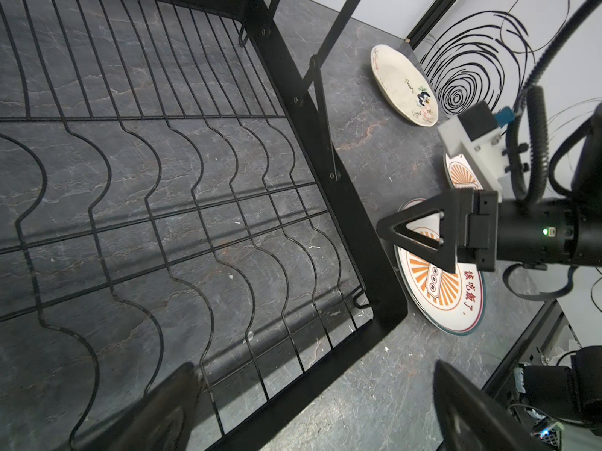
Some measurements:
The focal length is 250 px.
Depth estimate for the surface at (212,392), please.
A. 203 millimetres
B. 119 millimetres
A
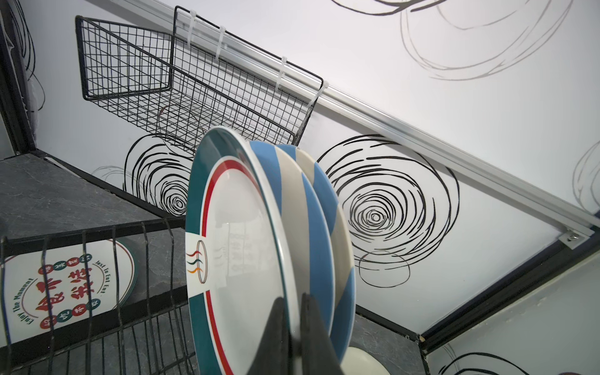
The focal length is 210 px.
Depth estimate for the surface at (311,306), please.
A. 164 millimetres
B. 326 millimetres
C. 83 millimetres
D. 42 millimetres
C
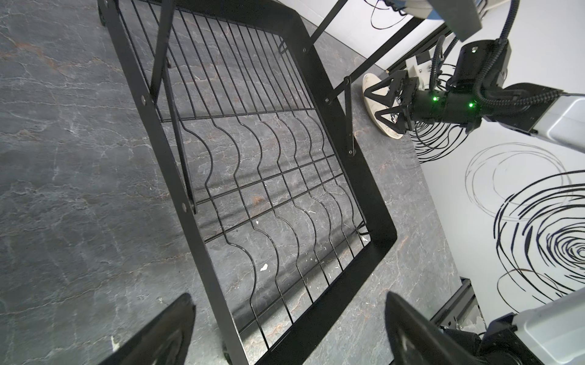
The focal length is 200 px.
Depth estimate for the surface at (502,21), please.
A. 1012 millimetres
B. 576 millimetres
B
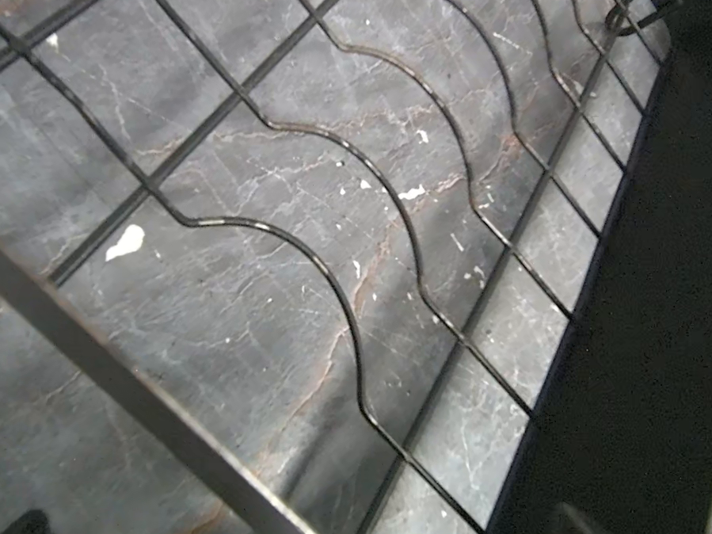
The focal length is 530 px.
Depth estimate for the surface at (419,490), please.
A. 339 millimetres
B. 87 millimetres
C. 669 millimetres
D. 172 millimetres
D
